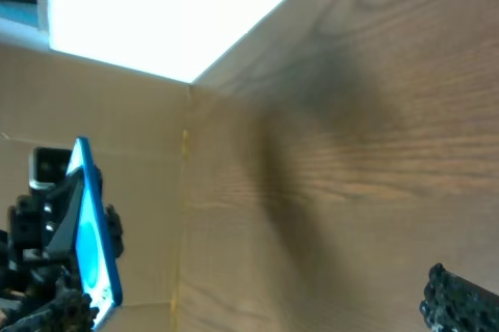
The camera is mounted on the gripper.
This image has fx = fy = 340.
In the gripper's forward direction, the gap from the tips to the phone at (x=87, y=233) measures 16 centimeters.
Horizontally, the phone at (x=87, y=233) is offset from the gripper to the left.
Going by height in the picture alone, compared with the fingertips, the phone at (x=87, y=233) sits higher.
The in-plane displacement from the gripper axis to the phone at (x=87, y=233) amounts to 13 centimeters to the left and 8 centimeters down.
